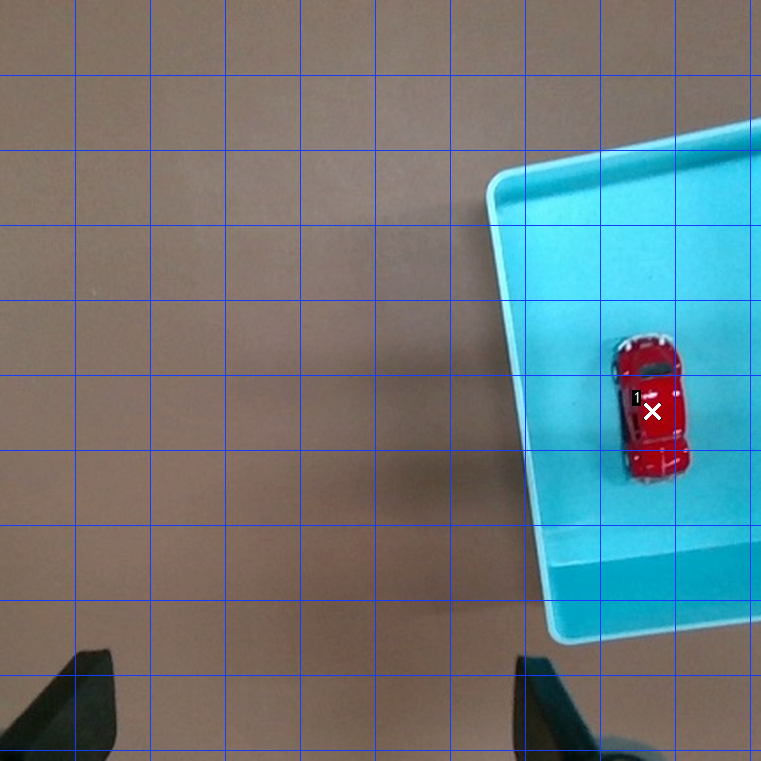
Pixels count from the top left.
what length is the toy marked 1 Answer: About 105 mm.
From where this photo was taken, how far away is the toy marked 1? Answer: Its depth is about 494 mm.
